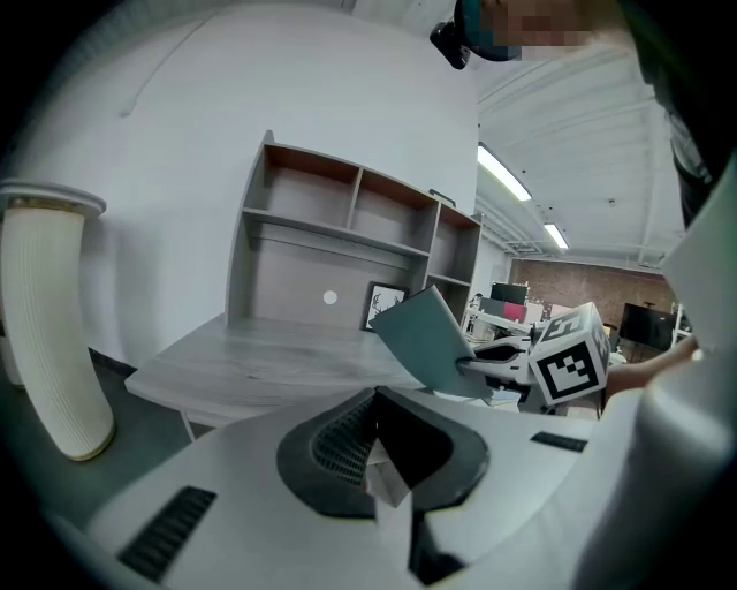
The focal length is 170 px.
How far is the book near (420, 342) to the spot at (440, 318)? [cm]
6.0
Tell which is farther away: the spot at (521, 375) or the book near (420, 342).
book near (420, 342)
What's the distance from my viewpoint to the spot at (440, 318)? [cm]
24.2
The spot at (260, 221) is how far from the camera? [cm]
48.6
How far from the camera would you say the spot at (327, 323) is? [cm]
65.0
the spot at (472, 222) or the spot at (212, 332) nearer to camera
spot at (212, 332)
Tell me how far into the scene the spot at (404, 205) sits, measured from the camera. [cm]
66.5
